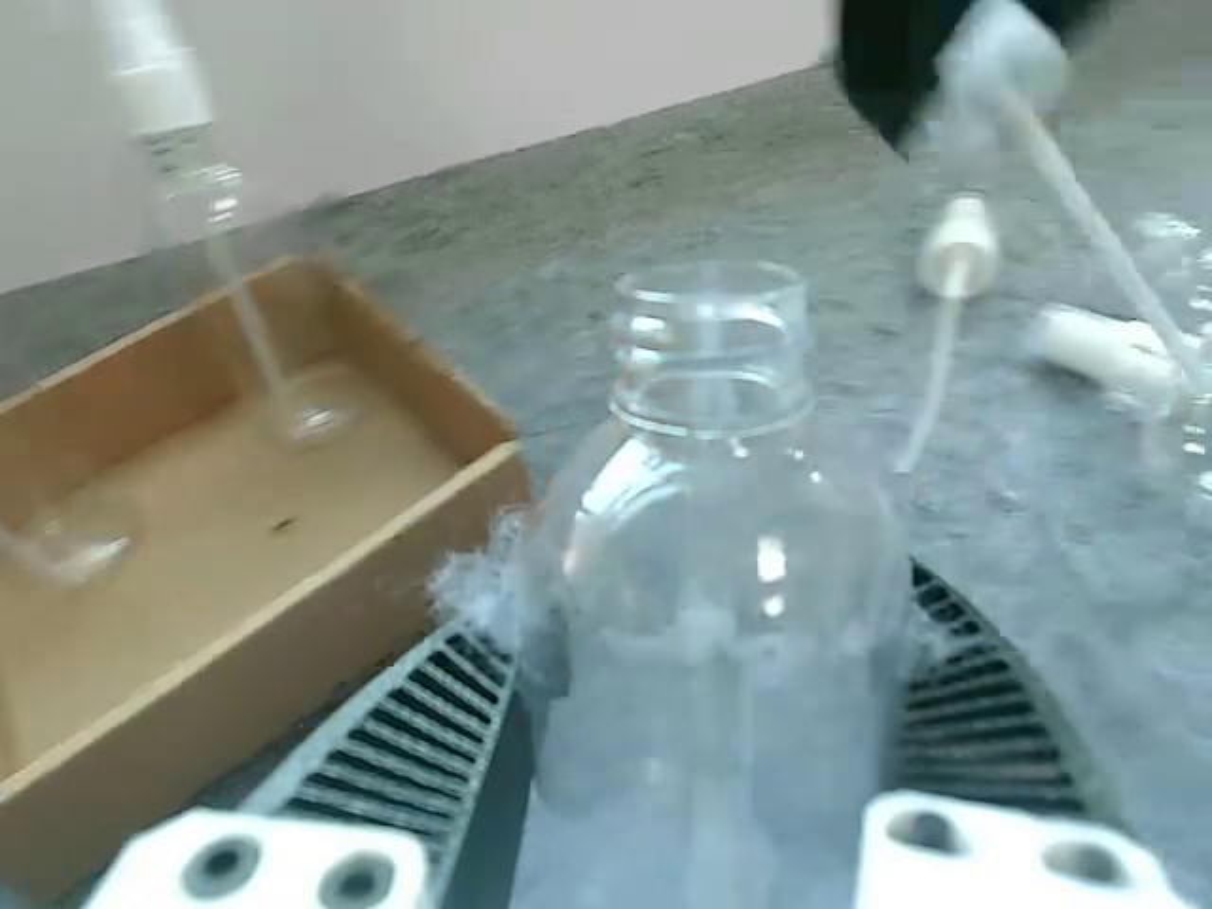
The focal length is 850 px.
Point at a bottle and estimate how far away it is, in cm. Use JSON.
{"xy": [716, 563], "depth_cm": 10.1}
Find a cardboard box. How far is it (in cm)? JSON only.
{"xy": [237, 525], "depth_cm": 27.7}
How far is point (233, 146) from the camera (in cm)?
40.2
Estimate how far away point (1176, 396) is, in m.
0.22
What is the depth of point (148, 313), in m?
0.38
